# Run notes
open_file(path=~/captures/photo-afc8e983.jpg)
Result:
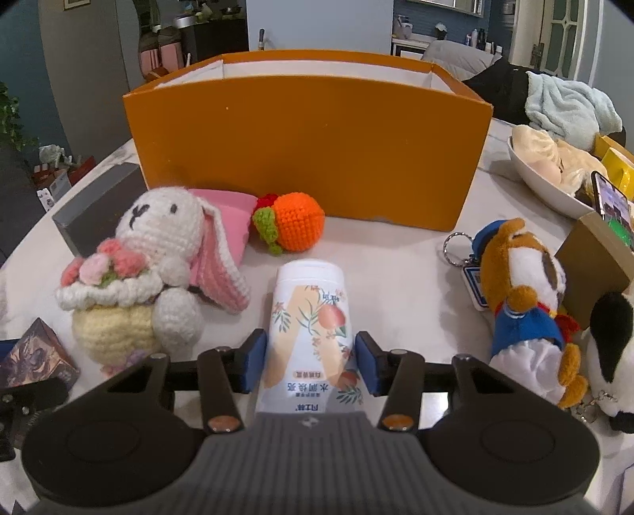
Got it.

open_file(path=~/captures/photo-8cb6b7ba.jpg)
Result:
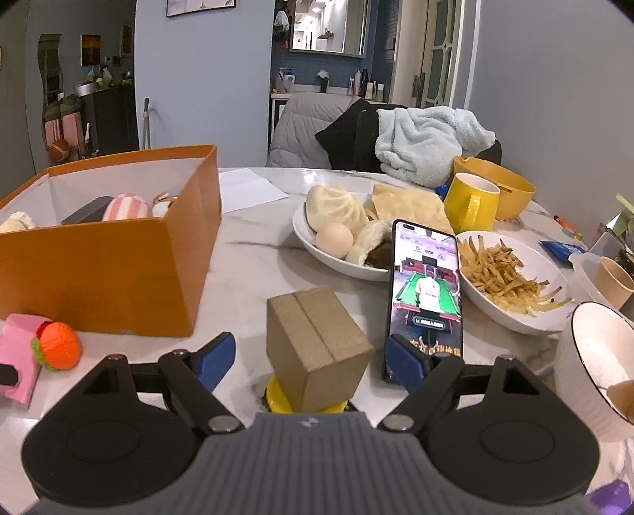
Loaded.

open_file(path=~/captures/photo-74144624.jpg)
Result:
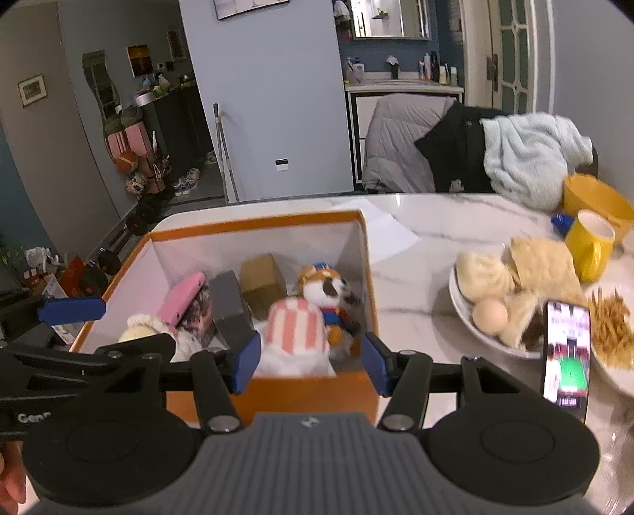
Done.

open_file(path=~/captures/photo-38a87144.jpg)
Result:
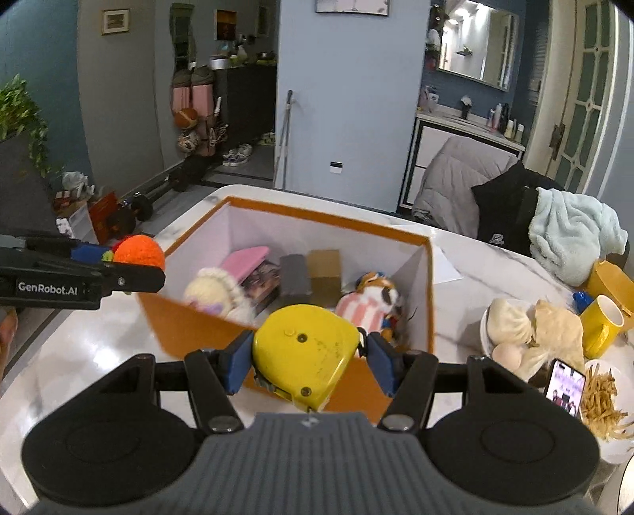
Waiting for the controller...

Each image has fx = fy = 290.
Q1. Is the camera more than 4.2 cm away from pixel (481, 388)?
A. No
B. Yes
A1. B. Yes

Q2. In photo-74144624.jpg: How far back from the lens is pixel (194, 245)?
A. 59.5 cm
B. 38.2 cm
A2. B. 38.2 cm

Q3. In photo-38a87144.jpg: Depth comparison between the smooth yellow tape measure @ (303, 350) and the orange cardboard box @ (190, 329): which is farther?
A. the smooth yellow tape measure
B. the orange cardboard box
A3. B. the orange cardboard box

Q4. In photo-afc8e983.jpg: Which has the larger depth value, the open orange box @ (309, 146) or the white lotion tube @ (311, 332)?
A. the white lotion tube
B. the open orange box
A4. B. the open orange box

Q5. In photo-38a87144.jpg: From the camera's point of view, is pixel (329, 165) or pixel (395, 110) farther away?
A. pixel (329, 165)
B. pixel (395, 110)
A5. A. pixel (329, 165)

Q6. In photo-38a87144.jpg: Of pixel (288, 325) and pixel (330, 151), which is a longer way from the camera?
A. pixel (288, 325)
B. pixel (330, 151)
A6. B. pixel (330, 151)

